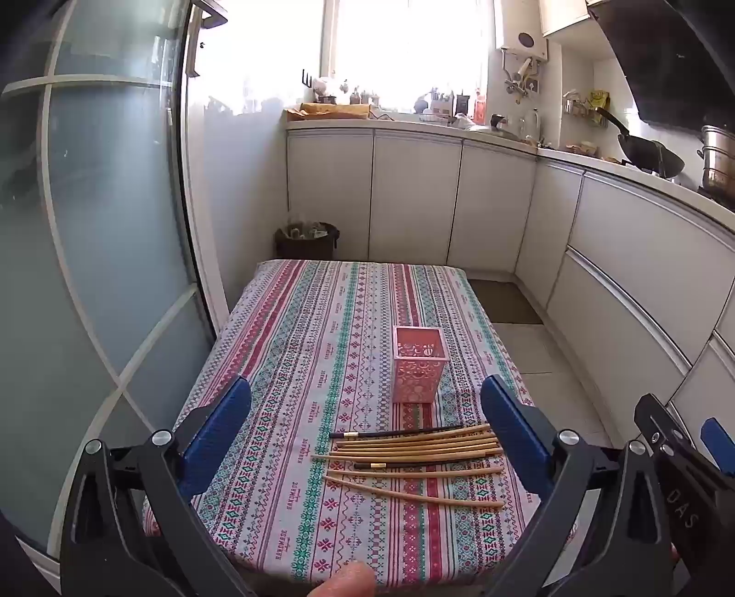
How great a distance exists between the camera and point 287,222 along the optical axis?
1.299 metres

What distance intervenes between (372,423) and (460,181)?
3.796 ft

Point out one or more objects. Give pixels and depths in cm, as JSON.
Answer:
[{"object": "white cabinets", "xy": [414, 193], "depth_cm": 122.9}, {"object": "table", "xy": [276, 349], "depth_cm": 51.7}]

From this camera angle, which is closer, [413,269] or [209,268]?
[209,268]

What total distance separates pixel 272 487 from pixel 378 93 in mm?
1972

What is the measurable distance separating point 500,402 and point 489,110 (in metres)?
1.942

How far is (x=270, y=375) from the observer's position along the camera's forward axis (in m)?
0.461

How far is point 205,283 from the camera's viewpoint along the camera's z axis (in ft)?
1.548

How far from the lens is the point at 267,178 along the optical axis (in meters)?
0.981

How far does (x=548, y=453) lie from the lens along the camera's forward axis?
0.202 ft

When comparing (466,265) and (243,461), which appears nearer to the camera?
(243,461)

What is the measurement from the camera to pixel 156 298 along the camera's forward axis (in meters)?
0.349

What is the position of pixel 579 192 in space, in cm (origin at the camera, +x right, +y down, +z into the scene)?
(81.1, -41.6, 79.6)

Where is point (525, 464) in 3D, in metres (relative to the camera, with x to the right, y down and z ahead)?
(0.051, 0.053, 0.070)

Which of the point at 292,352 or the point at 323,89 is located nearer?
the point at 292,352

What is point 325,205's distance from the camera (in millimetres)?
1277

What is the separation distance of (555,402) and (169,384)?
1066 mm

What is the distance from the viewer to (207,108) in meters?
0.470
